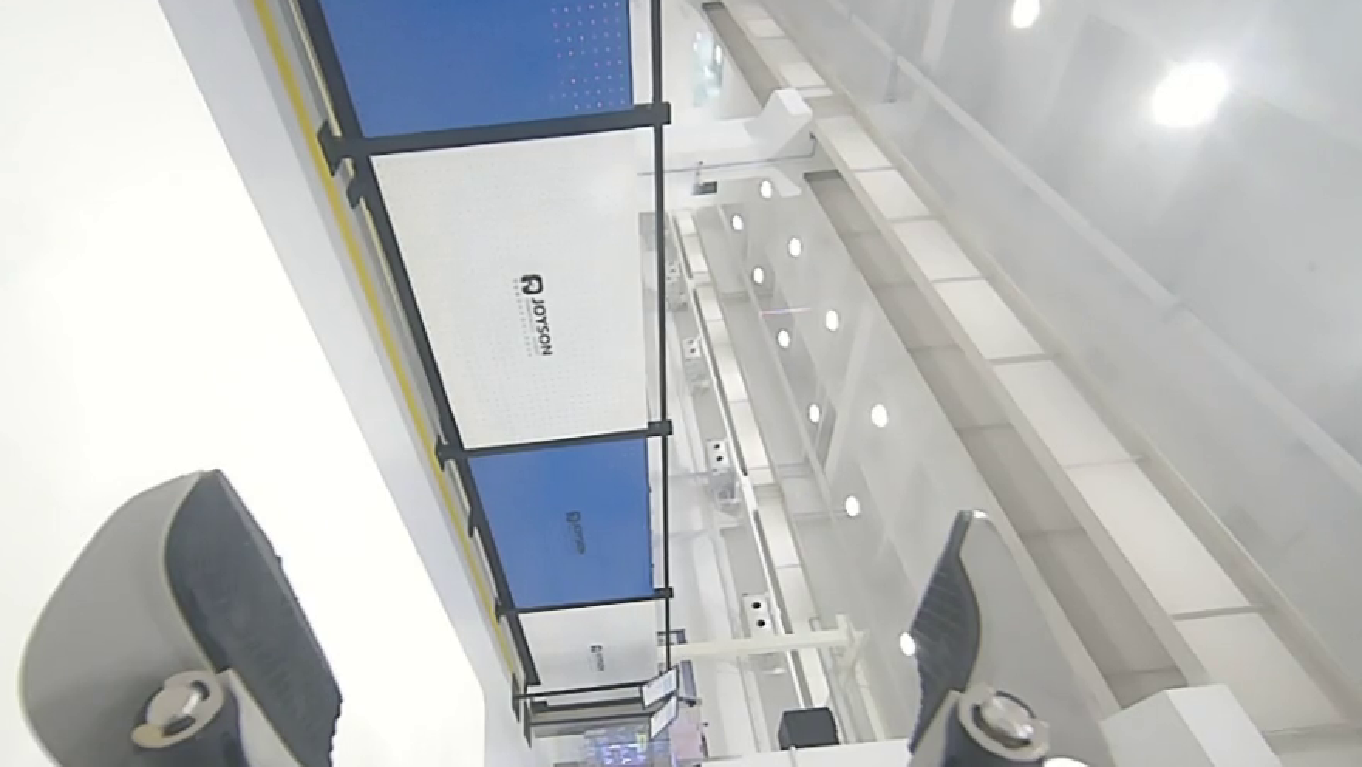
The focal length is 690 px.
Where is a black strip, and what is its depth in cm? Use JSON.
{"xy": [636, 118], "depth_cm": 219.7}
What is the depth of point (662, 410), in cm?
303.0
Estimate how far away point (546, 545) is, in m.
3.503
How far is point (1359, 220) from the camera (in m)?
2.684
